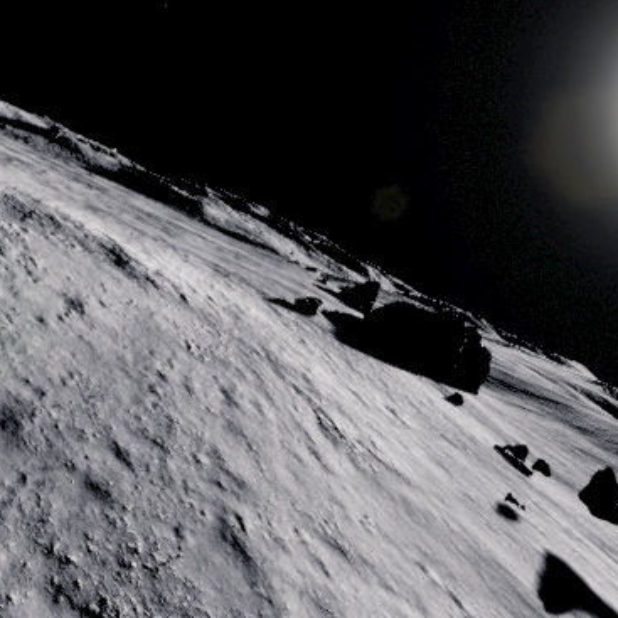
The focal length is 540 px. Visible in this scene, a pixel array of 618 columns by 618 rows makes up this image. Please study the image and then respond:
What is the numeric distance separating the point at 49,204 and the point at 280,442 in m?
21.1

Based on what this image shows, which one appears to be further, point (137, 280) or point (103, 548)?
point (137, 280)

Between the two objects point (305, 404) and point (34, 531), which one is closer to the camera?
point (34, 531)

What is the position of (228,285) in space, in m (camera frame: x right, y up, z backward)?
(-5.38, 1.77, -35.73)

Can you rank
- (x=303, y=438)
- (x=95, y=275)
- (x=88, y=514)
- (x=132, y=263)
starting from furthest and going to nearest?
(x=132, y=263) > (x=95, y=275) > (x=303, y=438) > (x=88, y=514)

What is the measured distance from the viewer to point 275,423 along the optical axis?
1591 cm

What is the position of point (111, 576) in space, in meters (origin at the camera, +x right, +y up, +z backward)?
(-2.60, -3.43, -7.67)

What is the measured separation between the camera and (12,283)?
1375cm

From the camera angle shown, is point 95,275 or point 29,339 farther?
point 95,275

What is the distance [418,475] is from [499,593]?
5545 millimetres

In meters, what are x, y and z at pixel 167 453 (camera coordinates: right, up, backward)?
(-2.74, -2.69, -10.91)

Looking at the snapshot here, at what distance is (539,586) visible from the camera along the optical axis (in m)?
18.5

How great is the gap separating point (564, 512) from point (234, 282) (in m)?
25.4

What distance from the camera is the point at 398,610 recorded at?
1128 cm

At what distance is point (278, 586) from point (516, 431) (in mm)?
56225

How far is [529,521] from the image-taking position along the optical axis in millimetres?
26140

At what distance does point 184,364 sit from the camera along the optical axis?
51.6 feet

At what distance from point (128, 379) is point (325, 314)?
129 ft

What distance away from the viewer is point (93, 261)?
20154mm

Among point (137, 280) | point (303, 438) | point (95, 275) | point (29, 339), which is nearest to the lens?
point (29, 339)

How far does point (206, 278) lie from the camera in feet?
110

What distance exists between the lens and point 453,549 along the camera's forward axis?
54.2 ft

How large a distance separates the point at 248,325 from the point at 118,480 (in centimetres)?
1691
